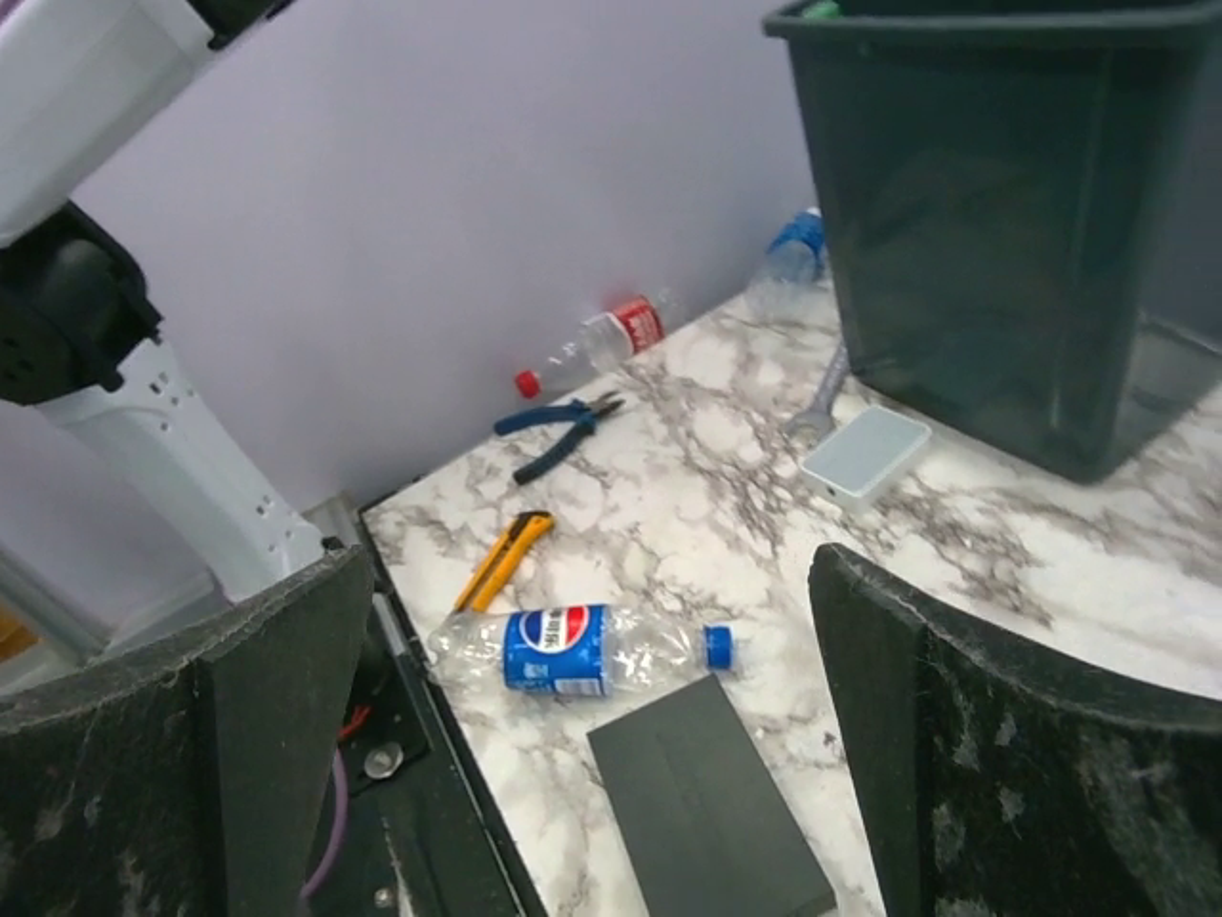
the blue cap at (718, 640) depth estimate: 0.538 m
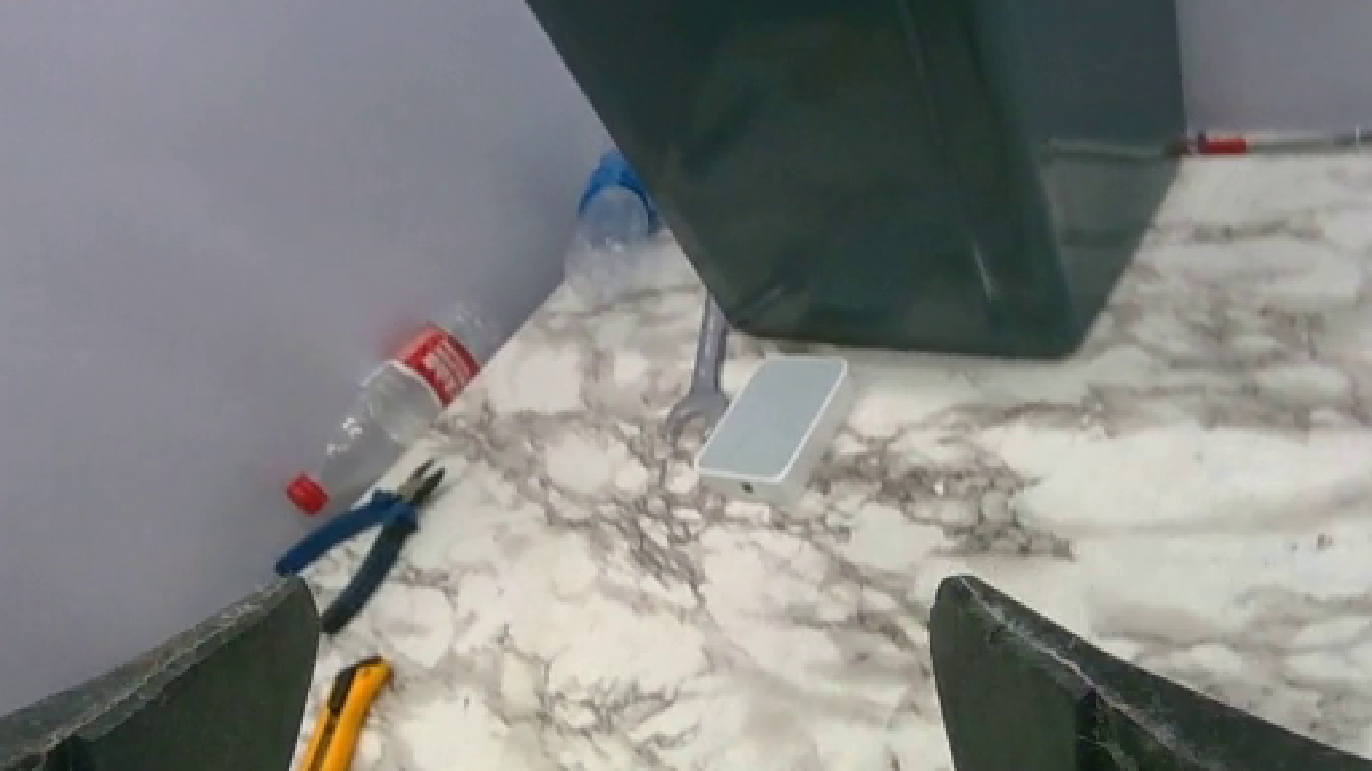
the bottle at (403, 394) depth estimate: 0.865 m
